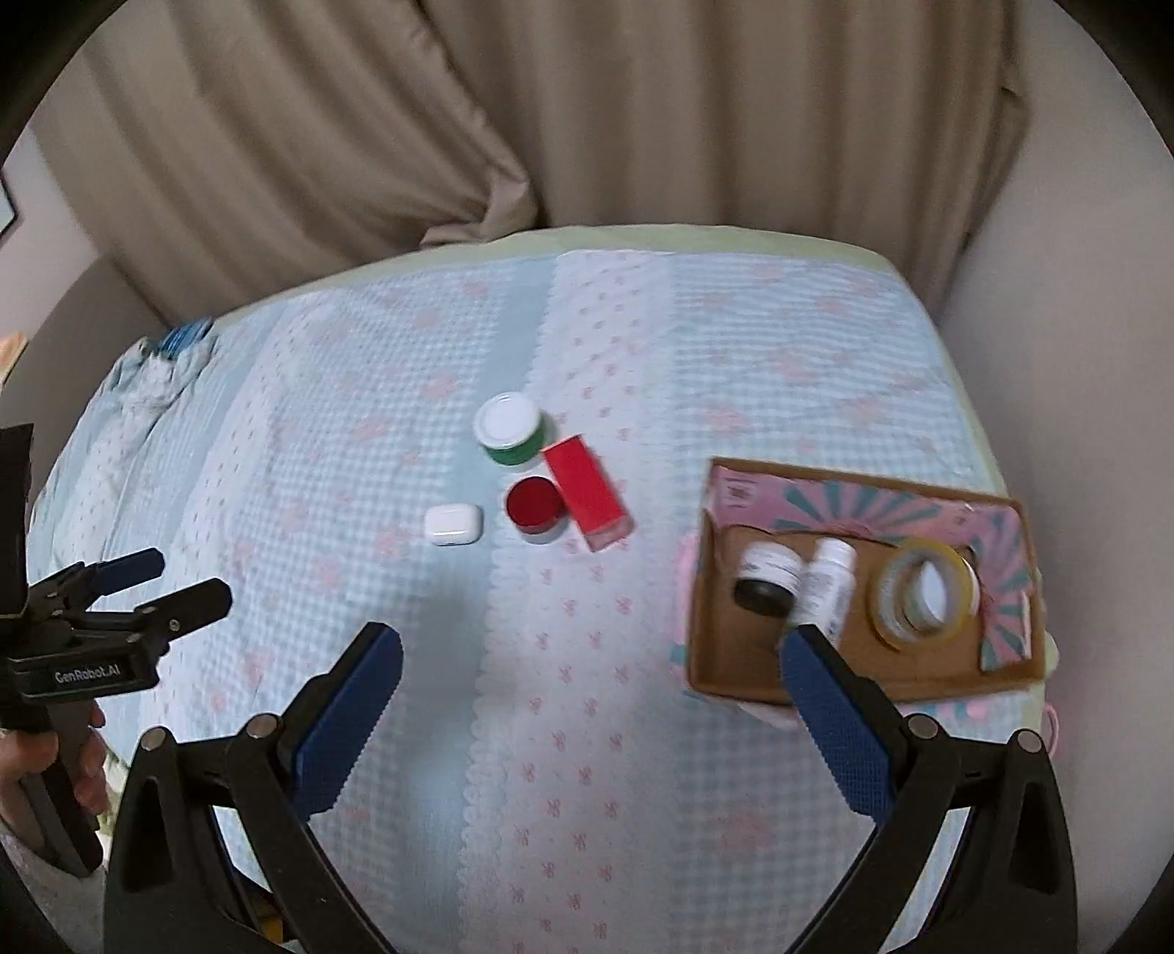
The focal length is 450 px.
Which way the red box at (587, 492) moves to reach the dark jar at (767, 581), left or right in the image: right.
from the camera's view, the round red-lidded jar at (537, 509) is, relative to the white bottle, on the left.
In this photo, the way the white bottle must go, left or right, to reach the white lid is left.
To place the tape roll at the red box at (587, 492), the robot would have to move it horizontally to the left in the image.
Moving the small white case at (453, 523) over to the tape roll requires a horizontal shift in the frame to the right.
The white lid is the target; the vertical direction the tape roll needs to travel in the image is up.
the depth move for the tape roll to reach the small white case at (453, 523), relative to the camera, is farther
